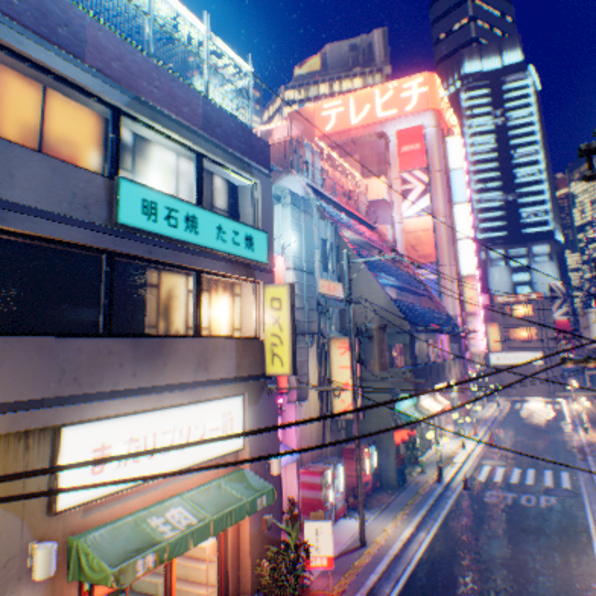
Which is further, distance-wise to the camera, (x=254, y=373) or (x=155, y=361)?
(x=254, y=373)

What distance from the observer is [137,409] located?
31.0 ft

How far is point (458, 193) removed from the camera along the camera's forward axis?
46088 millimetres

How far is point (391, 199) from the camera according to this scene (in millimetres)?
45617

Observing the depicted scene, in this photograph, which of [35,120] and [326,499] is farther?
[326,499]

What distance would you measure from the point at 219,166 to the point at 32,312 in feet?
20.7

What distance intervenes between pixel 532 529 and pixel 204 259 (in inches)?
626

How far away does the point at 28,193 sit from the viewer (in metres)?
7.53

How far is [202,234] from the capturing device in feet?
37.6

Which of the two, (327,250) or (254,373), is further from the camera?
(327,250)

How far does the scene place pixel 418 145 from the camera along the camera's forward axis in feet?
149

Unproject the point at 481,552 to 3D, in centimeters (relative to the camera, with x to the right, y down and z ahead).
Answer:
(592, 813, 1701)

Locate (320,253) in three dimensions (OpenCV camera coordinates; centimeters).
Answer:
(98, -214, 2201)

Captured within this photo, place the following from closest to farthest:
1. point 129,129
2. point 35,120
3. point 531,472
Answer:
point 35,120 < point 129,129 < point 531,472

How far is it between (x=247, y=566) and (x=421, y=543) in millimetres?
7815

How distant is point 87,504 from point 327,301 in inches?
542

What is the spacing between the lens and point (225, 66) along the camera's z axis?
7526cm

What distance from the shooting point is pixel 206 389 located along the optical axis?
37.3ft

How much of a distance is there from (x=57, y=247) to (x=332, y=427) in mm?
15898

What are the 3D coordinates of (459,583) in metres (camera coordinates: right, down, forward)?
(4.58, 7.98, 14.97)

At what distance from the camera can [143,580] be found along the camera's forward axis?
13.4m

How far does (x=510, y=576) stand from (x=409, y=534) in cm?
373

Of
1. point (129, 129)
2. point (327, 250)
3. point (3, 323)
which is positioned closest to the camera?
point (3, 323)
